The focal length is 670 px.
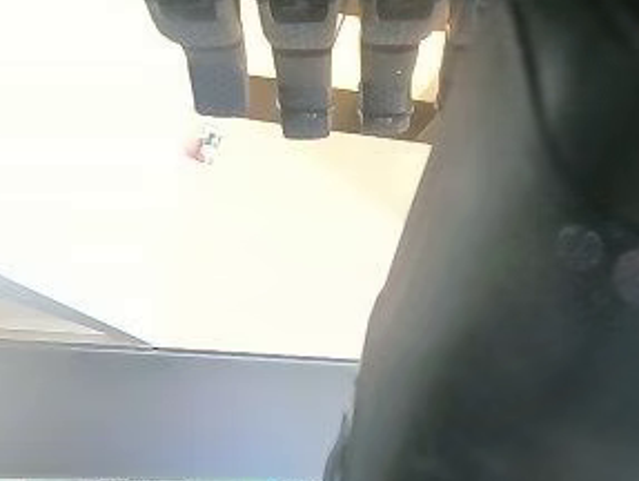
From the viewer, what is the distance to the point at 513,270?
0.06 m

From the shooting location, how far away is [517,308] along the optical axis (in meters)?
0.06

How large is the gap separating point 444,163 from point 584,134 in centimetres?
1.7

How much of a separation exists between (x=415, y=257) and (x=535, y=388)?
1.8cm

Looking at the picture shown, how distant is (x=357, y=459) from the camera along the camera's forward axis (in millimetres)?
92

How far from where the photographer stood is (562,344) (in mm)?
62

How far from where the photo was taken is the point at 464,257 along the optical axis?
2.58 inches

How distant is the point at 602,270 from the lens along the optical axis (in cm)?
5.6

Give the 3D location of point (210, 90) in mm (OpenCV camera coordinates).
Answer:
(-19, -26, 120)

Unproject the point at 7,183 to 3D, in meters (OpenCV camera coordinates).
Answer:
(-0.150, -0.028, 0.346)

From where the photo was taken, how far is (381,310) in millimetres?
83

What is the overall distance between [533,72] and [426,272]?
2.5 centimetres

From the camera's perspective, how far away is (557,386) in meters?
0.07

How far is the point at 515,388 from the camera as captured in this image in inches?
2.65

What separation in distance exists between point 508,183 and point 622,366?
0.78 inches

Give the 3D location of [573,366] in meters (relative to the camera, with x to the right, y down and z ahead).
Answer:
(0.024, 0.012, 0.063)
